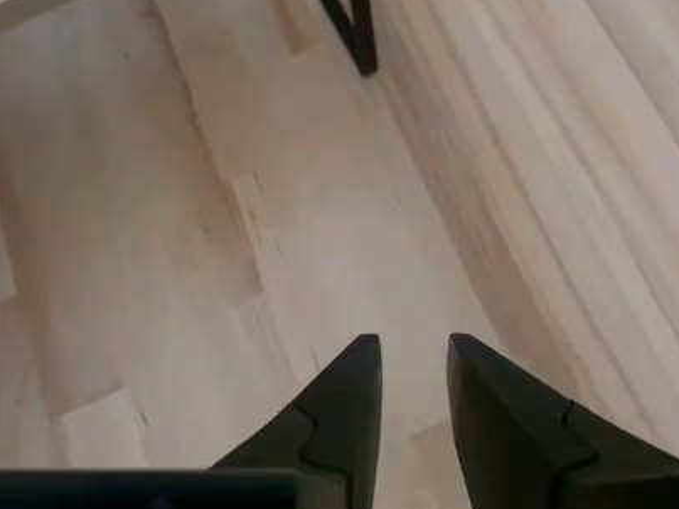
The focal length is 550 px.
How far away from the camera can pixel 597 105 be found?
32.1cm

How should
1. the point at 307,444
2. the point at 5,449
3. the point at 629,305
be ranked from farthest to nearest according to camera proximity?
1. the point at 5,449
2. the point at 629,305
3. the point at 307,444

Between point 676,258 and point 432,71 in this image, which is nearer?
point 676,258

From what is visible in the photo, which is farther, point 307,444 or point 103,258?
point 103,258

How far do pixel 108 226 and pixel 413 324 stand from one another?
0.639ft

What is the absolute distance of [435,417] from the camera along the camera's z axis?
28.8cm

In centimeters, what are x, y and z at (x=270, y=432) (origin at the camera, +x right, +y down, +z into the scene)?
(-0.8, 2.1, 6.6)

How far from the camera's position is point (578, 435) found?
0.064 m

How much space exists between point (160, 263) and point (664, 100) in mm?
317

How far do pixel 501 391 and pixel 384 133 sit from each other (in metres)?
0.272

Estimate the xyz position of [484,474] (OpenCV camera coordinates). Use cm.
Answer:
(2.3, 3.5, 8.5)

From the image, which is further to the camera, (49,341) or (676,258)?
(49,341)

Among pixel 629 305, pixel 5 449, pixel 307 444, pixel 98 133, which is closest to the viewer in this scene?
pixel 307 444

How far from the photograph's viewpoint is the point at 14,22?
213 mm

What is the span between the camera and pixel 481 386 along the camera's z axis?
0.278 feet

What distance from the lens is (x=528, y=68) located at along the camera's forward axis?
33.2 cm

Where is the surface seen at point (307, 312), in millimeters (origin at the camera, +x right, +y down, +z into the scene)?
(-18, 33, 312)

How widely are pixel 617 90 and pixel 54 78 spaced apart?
36.3cm

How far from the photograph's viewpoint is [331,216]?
0.324m

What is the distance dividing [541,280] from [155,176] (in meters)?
0.240

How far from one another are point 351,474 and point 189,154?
1.023 feet

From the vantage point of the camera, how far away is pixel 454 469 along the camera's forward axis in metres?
0.280

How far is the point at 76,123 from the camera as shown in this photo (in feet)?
1.191
